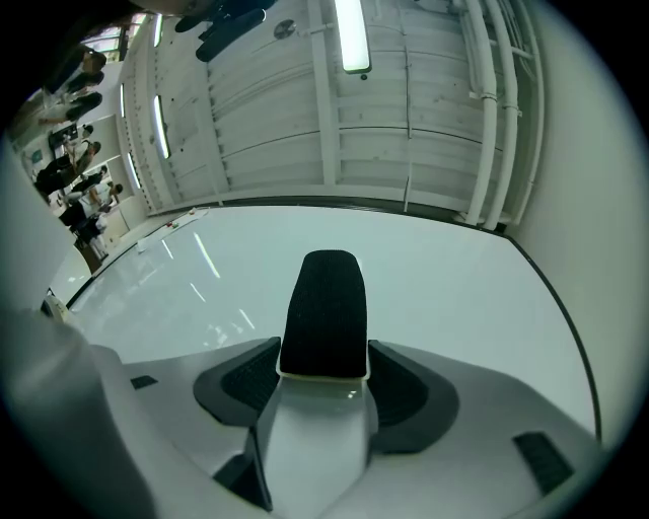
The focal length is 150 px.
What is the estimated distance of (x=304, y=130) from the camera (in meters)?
1.204

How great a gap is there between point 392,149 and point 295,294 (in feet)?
4.977

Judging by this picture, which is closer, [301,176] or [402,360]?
[402,360]

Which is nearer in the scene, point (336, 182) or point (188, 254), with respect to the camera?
point (188, 254)

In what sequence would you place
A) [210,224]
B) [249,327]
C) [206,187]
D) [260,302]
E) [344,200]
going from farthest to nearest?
1. [206,187]
2. [344,200]
3. [210,224]
4. [260,302]
5. [249,327]

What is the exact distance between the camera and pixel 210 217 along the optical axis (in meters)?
0.429

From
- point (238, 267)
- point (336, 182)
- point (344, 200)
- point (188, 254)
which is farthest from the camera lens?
point (344, 200)

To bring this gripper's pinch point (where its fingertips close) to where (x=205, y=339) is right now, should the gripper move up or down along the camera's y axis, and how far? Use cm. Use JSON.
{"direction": "down", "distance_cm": 2.0}

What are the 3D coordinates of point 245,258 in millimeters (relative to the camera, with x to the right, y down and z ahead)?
(-119, -7, 217)

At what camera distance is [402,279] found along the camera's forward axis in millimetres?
166

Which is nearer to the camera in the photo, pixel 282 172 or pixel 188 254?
pixel 188 254

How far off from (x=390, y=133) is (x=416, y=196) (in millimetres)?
585

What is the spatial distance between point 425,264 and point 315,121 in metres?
1.643

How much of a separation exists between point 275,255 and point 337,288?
13.7 centimetres

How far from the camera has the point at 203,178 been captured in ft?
6.533

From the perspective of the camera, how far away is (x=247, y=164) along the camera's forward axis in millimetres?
1623

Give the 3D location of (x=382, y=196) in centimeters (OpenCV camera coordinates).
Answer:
(48.6, -56.7, 117.8)

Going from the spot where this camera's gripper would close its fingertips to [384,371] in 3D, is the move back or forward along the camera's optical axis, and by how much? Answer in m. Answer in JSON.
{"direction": "back", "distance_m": 0.031}

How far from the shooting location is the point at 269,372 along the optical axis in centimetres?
8.3

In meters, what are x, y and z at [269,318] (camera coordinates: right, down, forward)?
(-0.053, 0.052, 0.136)

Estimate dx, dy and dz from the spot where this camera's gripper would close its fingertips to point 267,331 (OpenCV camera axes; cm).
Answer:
(-4.4, 0.8, 1.9)

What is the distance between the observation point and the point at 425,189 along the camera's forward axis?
115.3 cm

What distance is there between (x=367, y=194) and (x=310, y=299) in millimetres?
1321

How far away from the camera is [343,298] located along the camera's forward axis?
10.8 centimetres

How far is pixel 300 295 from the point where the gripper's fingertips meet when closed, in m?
0.032

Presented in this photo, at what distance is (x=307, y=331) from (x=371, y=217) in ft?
0.924

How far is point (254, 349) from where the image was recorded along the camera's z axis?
0.082 m
